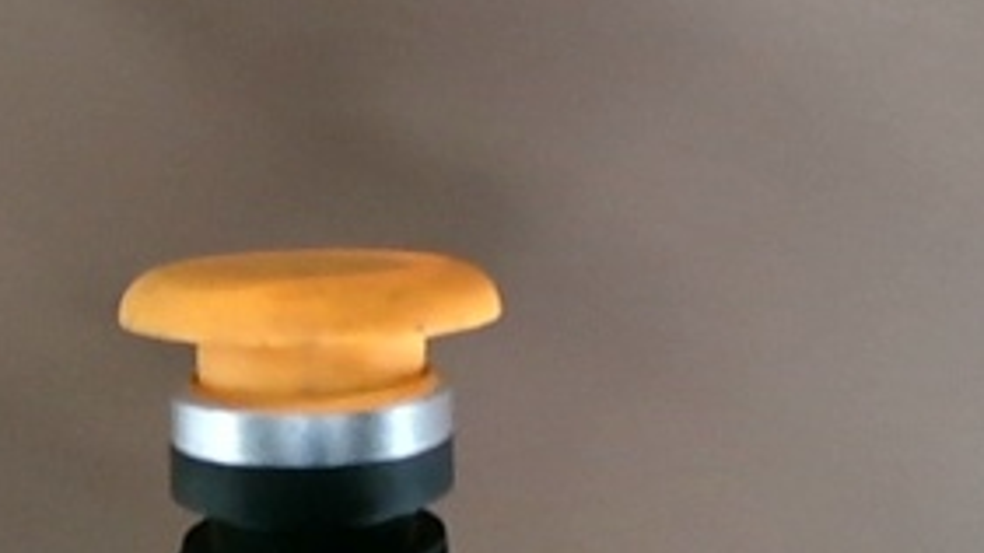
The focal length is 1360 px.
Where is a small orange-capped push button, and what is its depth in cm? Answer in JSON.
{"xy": [299, 327], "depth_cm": 12.9}
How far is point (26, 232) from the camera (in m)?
0.30
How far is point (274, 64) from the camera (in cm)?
28.8
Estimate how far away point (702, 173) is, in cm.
29.5
